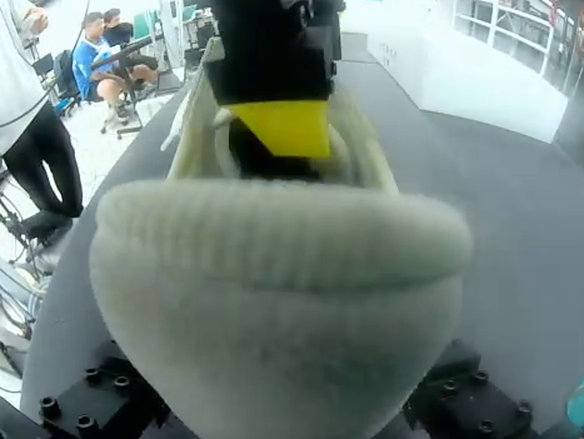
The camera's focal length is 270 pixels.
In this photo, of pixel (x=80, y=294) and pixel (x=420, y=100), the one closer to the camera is pixel (x=80, y=294).
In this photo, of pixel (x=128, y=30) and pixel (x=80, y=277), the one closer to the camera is pixel (x=80, y=277).
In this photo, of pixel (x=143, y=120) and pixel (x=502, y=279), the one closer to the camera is pixel (x=502, y=279).
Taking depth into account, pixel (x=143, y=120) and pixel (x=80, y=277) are 197.5 cm apart.
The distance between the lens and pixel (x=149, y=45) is 160.2 cm.
